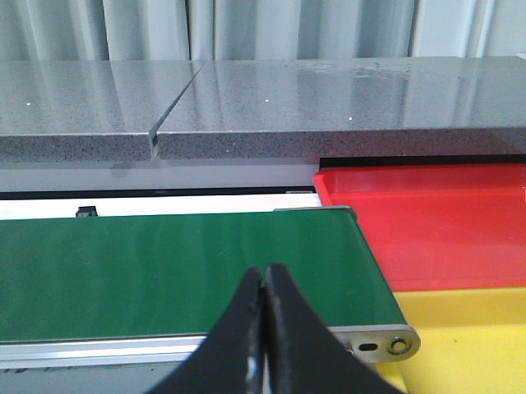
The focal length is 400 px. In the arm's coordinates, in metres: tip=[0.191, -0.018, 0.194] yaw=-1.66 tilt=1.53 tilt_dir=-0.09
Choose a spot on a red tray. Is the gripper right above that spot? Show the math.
Red tray: pixel (436, 222)
Spot straight below the gripper: below the picture
Gap right in the picture ≈ 0.209 m
Gap up in the picture ≈ 0.345 m
Picture right, in the arm's axes = (cos(yaw), sin(yaw)) = (cos(-1.66), sin(-1.66)) = (-0.089, -0.996)
Picture up, in the arm's axes = (-sin(yaw), cos(yaw)) = (0.996, -0.089)
Move = gap right × picture right + gap up × picture up = 0.209 × (-0.089, -0.996) + 0.345 × (0.996, -0.089) = (0.325, -0.239) m
Goal = tip + move = (0.191, -0.018) + (0.325, -0.239) = (0.516, -0.257) m
Length of the move = √(0.325² + (-0.239)²) = 0.403 m
Lined up (within 0.02 m)? 0.403 ≥ 0.02, so no
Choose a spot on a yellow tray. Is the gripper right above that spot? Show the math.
Yellow tray: pixel (469, 337)
Spot straight below the gripper: below the picture
Gap right in the picture ≈ 0.166 m
Gap up in the picture ≈ 0.163 m
Picture right, in the arm's axes = (cos(yaw), sin(yaw)) = (cos(-1.66), sin(-1.66)) = (-0.089, -0.996)
Picture up, in the arm's axes = (-sin(yaw), cos(yaw)) = (0.996, -0.089)
Move = gap right × picture right + gap up × picture up = 0.166 × (-0.089, -0.996) + 0.163 × (0.996, -0.089) = (0.148, -0.180) m
Goal = tip + move = (0.191, -0.018) + (0.148, -0.180) = (0.339, -0.198) m
Length of the move = √(0.148² + (-0.180)²) = 0.233 m
Lined up (within 0.02 m)? 0.233 ≥ 0.02, so no
